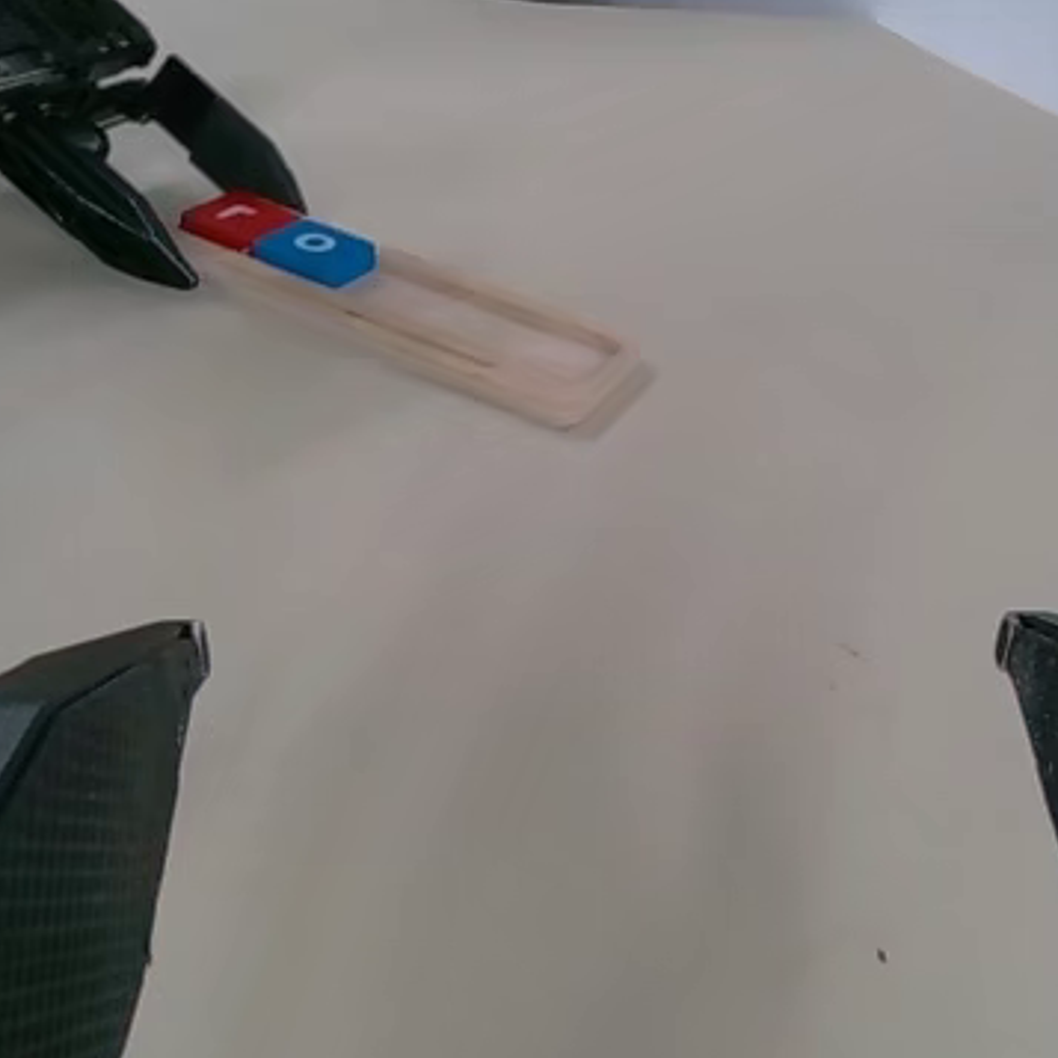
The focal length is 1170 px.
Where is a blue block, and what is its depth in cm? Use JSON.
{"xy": [315, 253], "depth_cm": 41.6}
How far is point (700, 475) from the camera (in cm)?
35.0
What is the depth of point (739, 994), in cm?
20.6
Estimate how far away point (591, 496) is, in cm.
33.3
